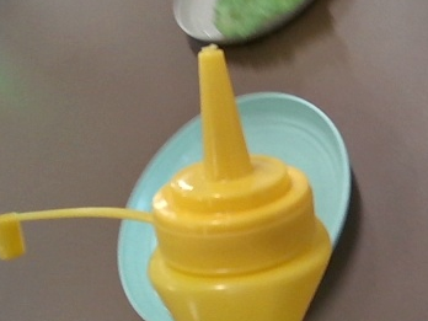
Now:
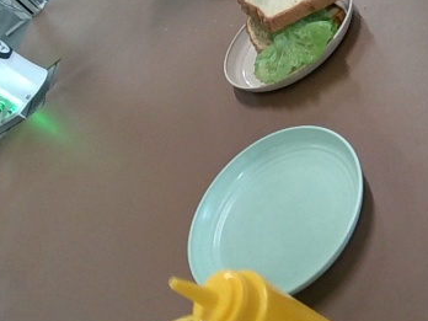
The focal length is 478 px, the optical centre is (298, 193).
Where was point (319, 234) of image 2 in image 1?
hidden
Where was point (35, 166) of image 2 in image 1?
out of view
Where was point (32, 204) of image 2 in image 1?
out of view
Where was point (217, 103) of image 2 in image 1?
[167, 55]
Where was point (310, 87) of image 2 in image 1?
[284, 42]
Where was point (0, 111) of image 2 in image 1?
out of view
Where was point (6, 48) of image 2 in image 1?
out of view
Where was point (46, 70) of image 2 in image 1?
out of view
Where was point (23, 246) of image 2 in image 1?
out of view
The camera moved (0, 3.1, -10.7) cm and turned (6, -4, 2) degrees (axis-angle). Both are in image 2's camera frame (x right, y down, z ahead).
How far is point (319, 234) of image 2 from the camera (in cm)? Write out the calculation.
Same point in image 1: hidden, so can't triangulate
Depth ≈ 43.3 cm
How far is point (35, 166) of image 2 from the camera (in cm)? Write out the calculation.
Same point in image 1: out of view, so can't triangulate
Depth ≈ 89.3 cm
